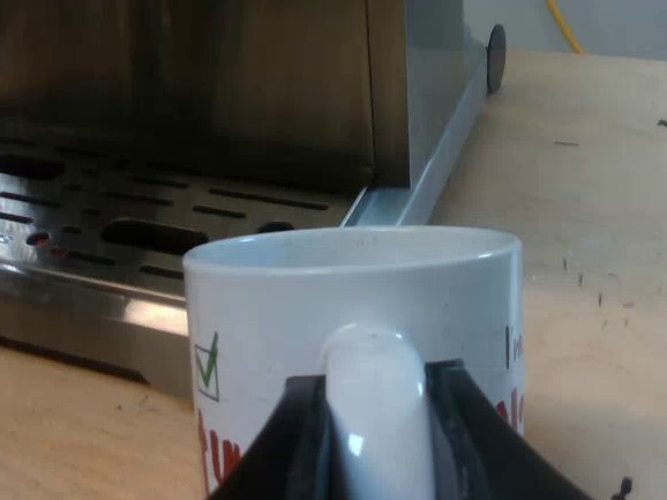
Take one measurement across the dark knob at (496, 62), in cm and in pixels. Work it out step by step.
Actual size ≈ 5.1 cm
Edges: (496, 24), (496, 92)
Apparent size = 92 - 24 = 68 px
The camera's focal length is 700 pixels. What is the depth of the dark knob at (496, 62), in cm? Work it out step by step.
Distance = focal length * actual size / apparent size = 700 * 5.1 / 68 = 52.5 cm
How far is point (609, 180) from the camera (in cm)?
45.6
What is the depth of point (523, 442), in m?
0.08
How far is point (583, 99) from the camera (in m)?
0.54
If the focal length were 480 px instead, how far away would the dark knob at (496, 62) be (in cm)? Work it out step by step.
Distance = focal length * actual size / apparent size = 480 * 5.1 / 68 = 36.0 cm
